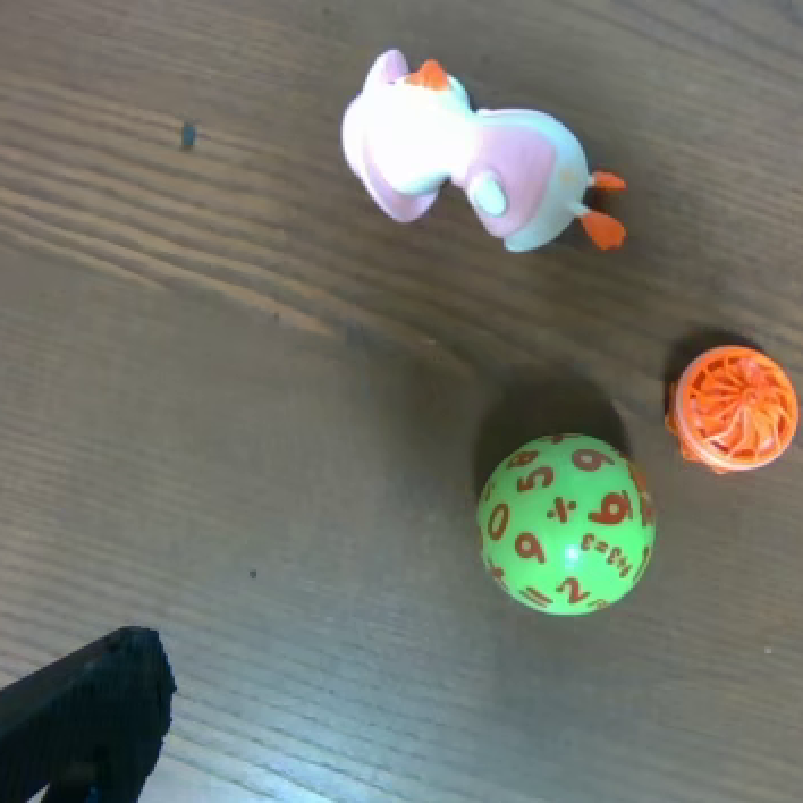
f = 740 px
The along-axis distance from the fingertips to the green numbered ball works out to 135 millimetres.
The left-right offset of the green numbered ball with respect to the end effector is 20 millimetres to the right.
